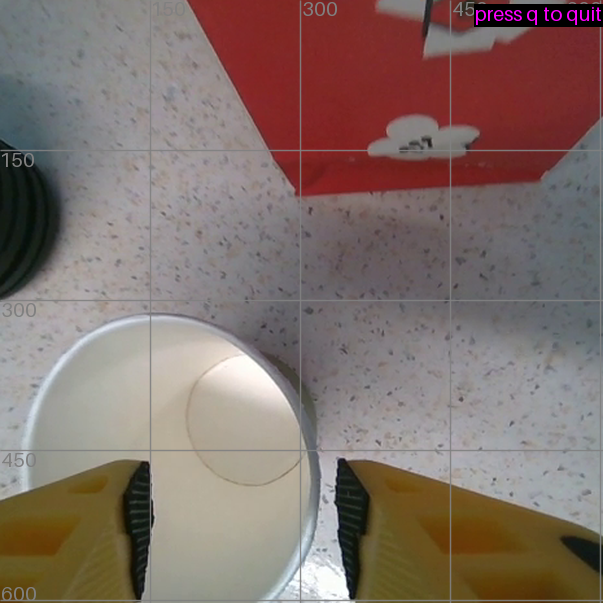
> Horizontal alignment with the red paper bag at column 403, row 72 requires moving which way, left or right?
right
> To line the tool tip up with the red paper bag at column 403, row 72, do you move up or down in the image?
up
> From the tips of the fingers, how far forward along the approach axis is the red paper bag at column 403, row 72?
8.0 centimeters
